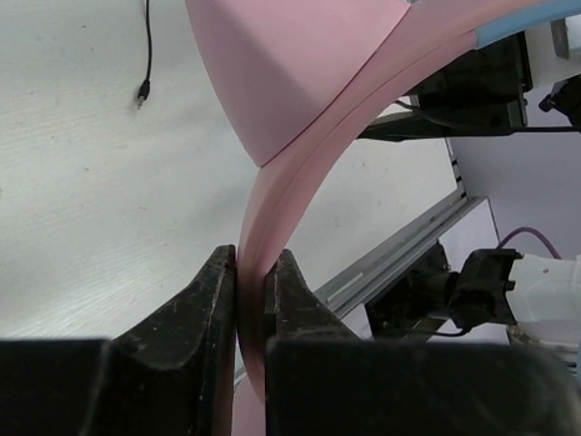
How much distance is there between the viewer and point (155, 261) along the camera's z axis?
0.417 metres

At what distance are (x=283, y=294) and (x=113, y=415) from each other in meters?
0.060

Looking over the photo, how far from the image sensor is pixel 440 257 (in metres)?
0.739

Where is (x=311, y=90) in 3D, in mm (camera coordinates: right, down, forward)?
(4, -26, 100)

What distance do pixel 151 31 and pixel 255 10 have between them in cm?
37.0

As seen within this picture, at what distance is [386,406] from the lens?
31mm

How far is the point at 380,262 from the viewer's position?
64.8 cm

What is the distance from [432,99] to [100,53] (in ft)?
0.876

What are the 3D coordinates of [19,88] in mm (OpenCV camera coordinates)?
(-199, -96, 349)

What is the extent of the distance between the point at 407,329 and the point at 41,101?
51.7 cm

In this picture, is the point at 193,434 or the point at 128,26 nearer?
the point at 193,434

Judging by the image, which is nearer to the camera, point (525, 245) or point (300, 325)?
point (300, 325)

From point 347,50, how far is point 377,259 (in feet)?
1.840

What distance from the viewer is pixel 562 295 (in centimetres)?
52.0

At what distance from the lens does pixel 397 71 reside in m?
0.098

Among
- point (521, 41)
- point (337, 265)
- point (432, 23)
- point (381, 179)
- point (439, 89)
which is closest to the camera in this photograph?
point (432, 23)

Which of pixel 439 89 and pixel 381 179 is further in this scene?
pixel 381 179

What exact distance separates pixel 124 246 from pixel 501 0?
0.357 m

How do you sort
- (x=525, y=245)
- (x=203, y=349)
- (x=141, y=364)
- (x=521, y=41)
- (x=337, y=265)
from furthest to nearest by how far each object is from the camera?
(x=525, y=245), (x=337, y=265), (x=521, y=41), (x=203, y=349), (x=141, y=364)

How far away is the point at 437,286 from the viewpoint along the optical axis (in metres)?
0.639

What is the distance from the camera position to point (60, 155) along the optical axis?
36.7 centimetres

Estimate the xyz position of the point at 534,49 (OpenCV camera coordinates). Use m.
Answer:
(0.149, -0.103, 0.299)

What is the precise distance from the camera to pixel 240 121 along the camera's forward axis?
0.118m
